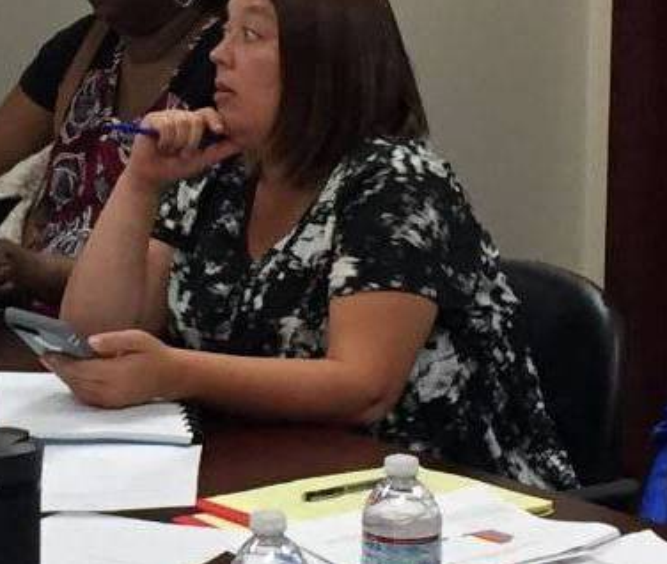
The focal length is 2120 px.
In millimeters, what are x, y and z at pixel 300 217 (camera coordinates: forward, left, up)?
(2765, 43, 84)

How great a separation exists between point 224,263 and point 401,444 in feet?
1.32

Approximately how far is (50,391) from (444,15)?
6.16ft

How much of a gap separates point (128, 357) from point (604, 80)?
73.3 inches

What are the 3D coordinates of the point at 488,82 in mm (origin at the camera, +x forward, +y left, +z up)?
(4224, -308, 395)

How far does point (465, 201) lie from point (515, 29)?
1.52 metres

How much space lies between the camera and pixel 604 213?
4.14 metres

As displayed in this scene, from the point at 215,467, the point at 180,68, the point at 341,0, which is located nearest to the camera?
the point at 215,467

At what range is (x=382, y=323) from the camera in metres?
2.55

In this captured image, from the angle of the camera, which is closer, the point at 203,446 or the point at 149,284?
the point at 203,446

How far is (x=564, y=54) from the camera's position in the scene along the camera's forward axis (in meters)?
4.14

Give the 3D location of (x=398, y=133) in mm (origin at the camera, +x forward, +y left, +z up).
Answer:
(2764, -84, 192)

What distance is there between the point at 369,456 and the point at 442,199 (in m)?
0.44

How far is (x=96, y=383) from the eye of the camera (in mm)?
2480

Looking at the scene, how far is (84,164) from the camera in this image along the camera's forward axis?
3873 mm

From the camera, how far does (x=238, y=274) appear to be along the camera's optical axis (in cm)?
282

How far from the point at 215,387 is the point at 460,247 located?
0.37 meters

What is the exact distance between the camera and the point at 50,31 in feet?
16.6

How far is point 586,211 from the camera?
13.7ft

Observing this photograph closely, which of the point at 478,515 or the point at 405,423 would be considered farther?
the point at 405,423

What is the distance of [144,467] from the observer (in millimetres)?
2280

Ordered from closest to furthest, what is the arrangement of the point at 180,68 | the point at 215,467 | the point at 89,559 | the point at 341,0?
1. the point at 89,559
2. the point at 215,467
3. the point at 341,0
4. the point at 180,68

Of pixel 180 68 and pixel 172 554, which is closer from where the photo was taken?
pixel 172 554
